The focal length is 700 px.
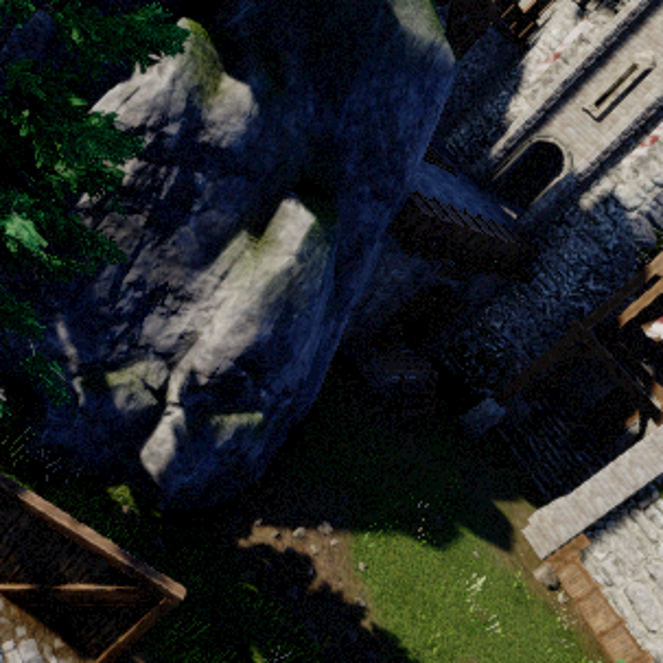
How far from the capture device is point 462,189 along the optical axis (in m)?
24.2

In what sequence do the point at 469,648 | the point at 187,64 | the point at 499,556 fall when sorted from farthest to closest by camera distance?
the point at 499,556 → the point at 469,648 → the point at 187,64

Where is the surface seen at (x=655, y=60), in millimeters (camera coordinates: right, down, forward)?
(11067, -9365, 23026)

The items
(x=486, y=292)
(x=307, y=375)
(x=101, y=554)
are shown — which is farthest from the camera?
(x=486, y=292)

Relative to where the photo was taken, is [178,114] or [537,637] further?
[537,637]

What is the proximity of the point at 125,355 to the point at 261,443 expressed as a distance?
361 centimetres

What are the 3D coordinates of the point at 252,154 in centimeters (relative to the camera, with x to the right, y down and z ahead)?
(-150, -340, 1285)

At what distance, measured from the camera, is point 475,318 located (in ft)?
88.4

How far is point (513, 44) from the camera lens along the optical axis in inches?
1033

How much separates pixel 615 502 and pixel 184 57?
1743 cm

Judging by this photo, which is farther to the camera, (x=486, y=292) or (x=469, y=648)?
(x=486, y=292)

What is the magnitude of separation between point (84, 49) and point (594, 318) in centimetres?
1902

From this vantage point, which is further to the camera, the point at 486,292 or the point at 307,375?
the point at 486,292

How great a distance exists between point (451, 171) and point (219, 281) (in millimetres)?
14038

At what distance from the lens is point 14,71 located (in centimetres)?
750

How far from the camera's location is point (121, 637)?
10017mm

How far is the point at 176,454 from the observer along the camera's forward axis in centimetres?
1395

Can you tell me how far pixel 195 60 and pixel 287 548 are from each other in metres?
10.2

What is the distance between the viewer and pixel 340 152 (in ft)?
47.9

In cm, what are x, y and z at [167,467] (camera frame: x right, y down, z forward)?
(-319, 251, 1398)

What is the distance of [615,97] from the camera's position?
23670 millimetres

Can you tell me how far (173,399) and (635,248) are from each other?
17.8m

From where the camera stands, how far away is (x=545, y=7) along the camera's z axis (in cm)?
2695
